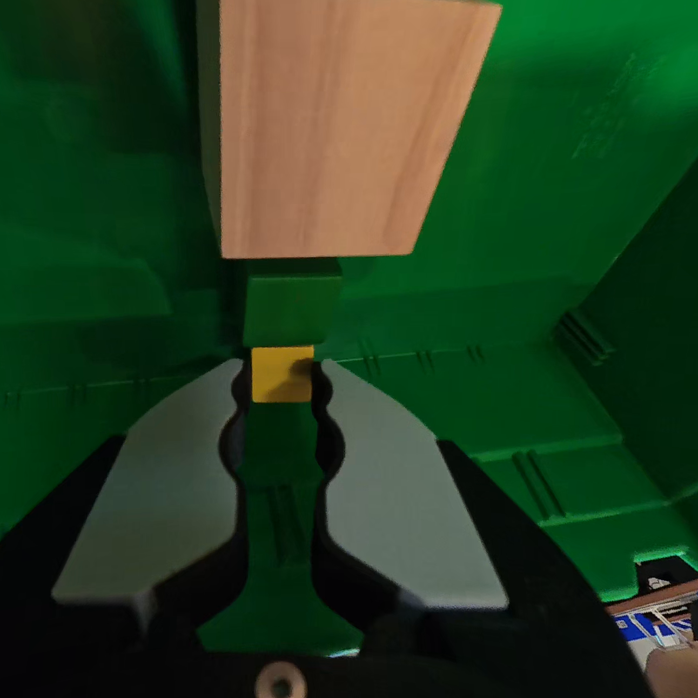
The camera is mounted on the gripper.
* **farther from camera (the larger plain wooden block at (x=331, y=124) vs point (x=31, y=476)):** point (x=31, y=476)
* **farther from camera (point (x=147, y=31) vs the green block at (x=293, y=309)):** green block at (x=293, y=309)
* **farther from camera (point (x=51, y=109) vs point (x=660, y=218)):** point (x=660, y=218)
* **farther from camera (point (x=503, y=544) vs the small yellow block at (x=281, y=373)):** small yellow block at (x=281, y=373)
* **distance from camera to point (x=325, y=563) (inches):** 2.8
